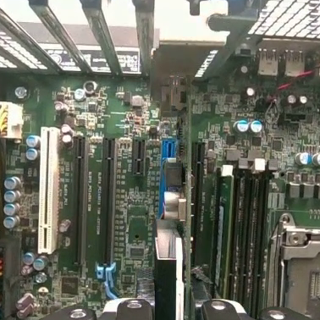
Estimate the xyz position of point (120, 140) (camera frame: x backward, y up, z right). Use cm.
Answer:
(-23.7, 1.3, -2.8)

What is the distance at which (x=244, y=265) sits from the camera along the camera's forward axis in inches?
9.32

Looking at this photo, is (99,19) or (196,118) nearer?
(99,19)

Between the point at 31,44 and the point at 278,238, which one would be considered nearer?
the point at 31,44

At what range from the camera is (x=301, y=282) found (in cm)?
23.8

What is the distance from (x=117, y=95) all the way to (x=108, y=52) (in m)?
0.05

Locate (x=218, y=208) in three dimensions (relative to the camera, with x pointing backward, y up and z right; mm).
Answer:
(-233, -34, 41)

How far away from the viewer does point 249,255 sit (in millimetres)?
237

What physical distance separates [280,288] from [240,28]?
0.606 ft

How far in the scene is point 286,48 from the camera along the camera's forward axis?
0.22 m

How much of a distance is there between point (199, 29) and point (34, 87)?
14.6cm

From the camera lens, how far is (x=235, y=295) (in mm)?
235

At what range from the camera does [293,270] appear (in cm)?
23.8

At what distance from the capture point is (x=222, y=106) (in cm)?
23.9

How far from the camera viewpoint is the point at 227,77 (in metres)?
0.24

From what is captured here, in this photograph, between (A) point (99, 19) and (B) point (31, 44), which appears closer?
(A) point (99, 19)

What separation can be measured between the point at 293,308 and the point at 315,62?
0.17m
